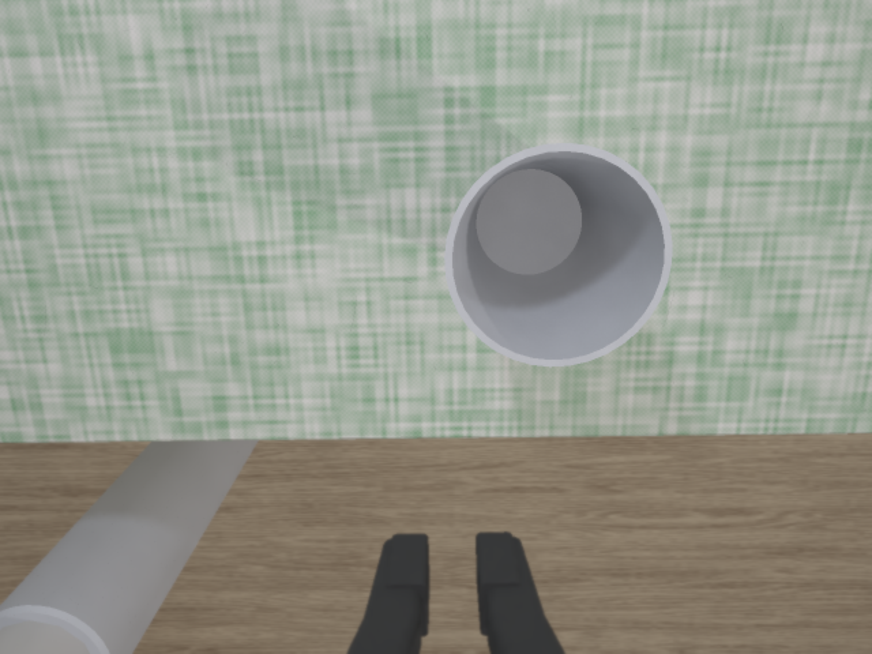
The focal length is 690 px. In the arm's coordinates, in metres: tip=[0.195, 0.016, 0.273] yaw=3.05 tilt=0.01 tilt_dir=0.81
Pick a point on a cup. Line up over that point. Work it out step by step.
Cup: pixel (557, 255)
Spot straight below the gripper: (450, 308)
Gap right in the picture: about 0.058 m
Gap up in the picture: about 0.030 m
Picture right, in the arm's axes = (cos(yaw), sin(yaw)) = (cos(3.05), sin(3.05)) = (-0.996, 0.091)
Picture up, in the arm's axes = (-sin(yaw), cos(yaw)) = (-0.091, -0.996)
Move = gap right * picture right + gap up * picture up = 0.058 * (-0.996, 0.091) + 0.030 * (-0.091, -0.996) = (-0.060, -0.025) m
Target = tip + move = (0.195, 0.016) + (-0.060, -0.025) = (0.135, -0.009) m
Distance to move = sqrt((-0.060)^2 + (-0.025)^2) = 0.065 m
Lined up to begin with (within 0.02 m)? 0.065 >= 0.02, so no
